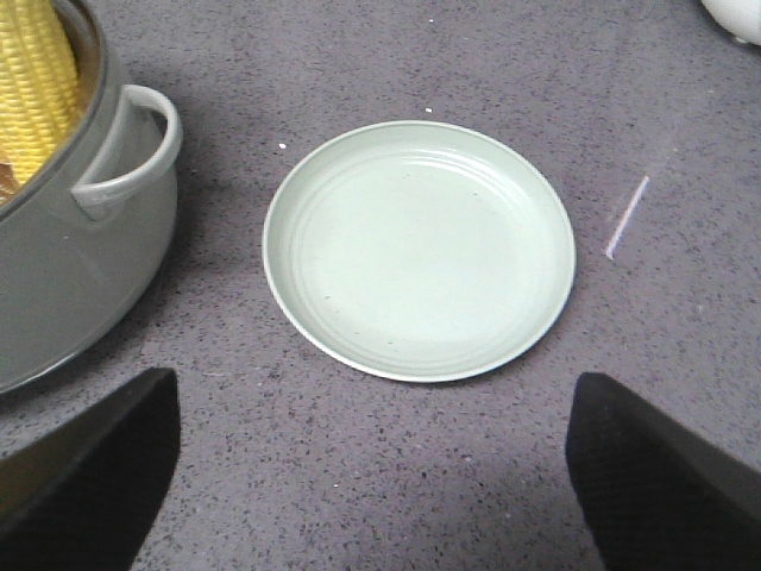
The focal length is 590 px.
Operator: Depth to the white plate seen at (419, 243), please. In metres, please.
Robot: roughly 0.396 m
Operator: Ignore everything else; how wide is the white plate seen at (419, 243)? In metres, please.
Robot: roughly 0.193 m
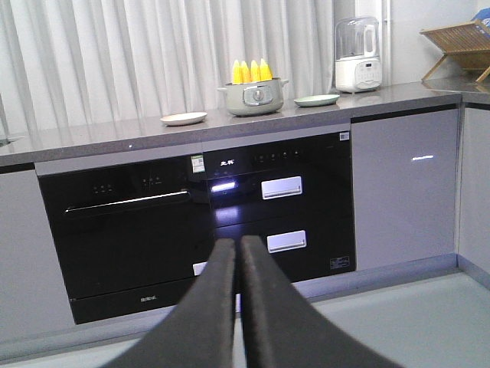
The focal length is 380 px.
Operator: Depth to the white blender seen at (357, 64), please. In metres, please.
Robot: roughly 1.849 m
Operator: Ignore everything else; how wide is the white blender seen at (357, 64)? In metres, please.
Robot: roughly 0.217 m
